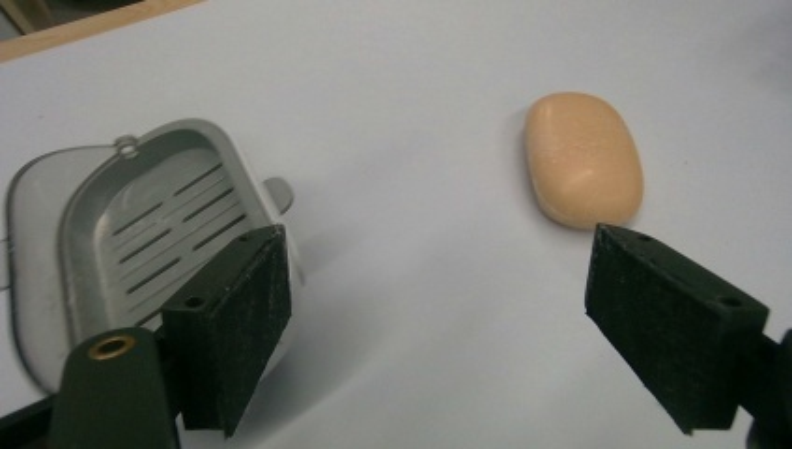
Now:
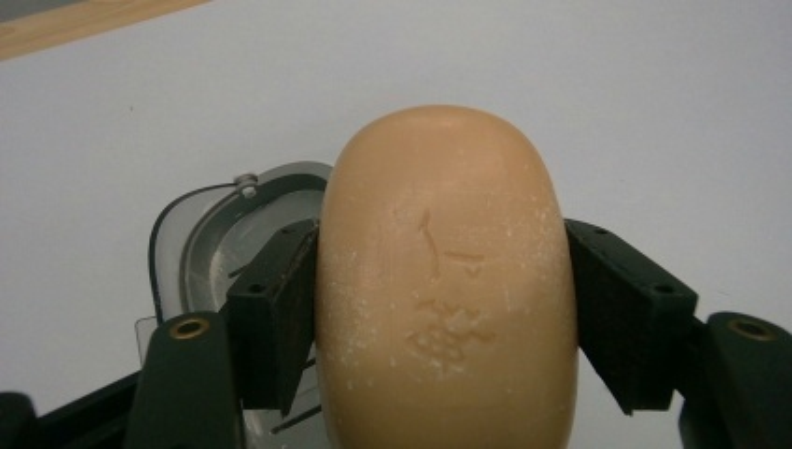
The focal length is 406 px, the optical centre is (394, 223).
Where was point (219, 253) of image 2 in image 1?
[105, 216]
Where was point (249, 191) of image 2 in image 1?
[128, 151]
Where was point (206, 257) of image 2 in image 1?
[90, 219]
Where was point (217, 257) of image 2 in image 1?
[103, 219]
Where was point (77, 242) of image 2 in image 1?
out of view
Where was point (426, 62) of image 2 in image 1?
[326, 54]
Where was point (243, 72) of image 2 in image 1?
[153, 78]
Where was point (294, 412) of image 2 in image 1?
hidden
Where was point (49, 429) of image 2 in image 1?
on the gripper
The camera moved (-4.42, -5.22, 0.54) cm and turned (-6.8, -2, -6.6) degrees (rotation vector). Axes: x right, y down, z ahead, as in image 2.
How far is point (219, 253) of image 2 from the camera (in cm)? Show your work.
Same point in image 1: (105, 216)
Lens distortion: small
With the camera's turn undone = (105, 216) rotated by (6.8, 2, 6.6) degrees = (127, 136)
Disparity in y = 136 - 253 = -117 px
Pixels from centre = 136 - 223 = -87 px
Depth = (focal length · move down - pixels from centre · move ahead) / disparity = (406 · (-5.22) - (-87) · 0.54) / (-117) = (-2119.32 - (-46.98)) / (-117) = -2072.34 / (-117) = 17.7 cm
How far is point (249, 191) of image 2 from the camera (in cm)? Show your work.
Same point in image 1: (128, 151)
Lens distortion: small
With the camera's turn undone = (128, 151) rotated by (6.8, 2, 6.6) degrees = (152, 72)
Disparity in y = 72 - 191 = -119 px
Pixels from centre = 72 - 223 = -151 px
Depth = (focal length · move down - pixels from centre · move ahead) / disparity = (406 · (-5.22) - (-151) · 0.54) / (-119) = (-2119.32 - (-81.54)) / (-119) = -2037.78 / (-119) = 17.1 cm
